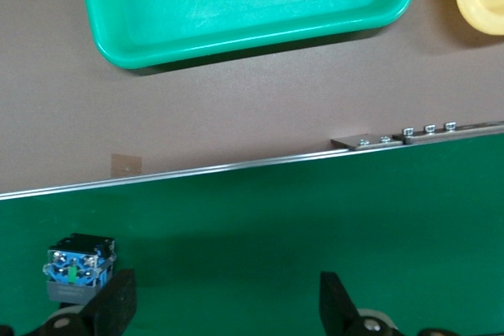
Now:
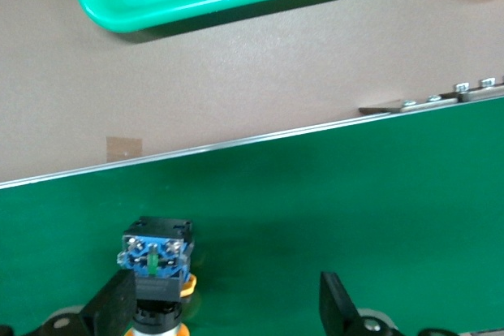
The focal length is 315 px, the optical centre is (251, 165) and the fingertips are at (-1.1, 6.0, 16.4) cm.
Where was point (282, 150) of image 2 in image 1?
[259, 175]
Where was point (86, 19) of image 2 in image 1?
[100, 55]
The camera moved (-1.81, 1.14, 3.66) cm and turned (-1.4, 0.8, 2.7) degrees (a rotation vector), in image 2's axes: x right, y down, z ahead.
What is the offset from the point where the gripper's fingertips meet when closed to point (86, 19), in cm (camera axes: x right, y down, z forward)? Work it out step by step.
In image 1: (100, 55)
Lens distortion: small
Without the rotation = (100, 55) rotated by (1.4, -0.8, -2.7) degrees = (88, 53)
Shift in y = 53 - 19 = 34 px
Pixels from centre = 53 - 165 = -112 px
Depth = (focal length * move down - pixels from centre * move ahead) / shift = (315 * 1.14 - (-112) * 3.66) / 34 = (359.1 - (-409.92)) / 34 = 769.02 / 34 = 22.6 cm
Right of the camera ≈ -12.0 cm
Down from the camera ≈ -10.6 cm
Offset = (right, down, depth) - fingertips = (-12.0, -10.6, 22.6) - (-1.1, 6.0, 16.4) = (-10.9, -16.6, 6.2) cm
Between the fingers? no
